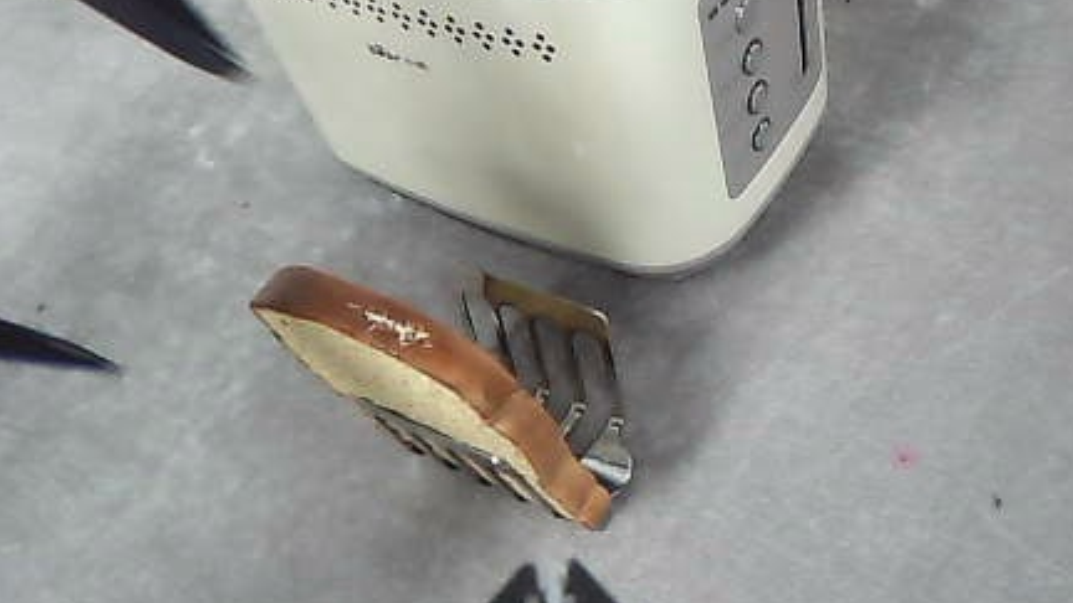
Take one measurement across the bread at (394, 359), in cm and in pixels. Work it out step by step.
True span ≈ 12.1 cm
Edges: (263, 287), (577, 459)
Span in the image = sqrt((577 - 263)^2 + (459 - 287)^2) = 358 px
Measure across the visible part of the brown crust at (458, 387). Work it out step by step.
True span ≈ 13.3 cm
Edges: (280, 271), (590, 473)
Span in the image = sqrt((590 - 280)^2 + (473 - 271)^2) = 370 px
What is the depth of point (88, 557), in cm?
50.6
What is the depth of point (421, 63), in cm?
44.7
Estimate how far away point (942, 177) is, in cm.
50.7
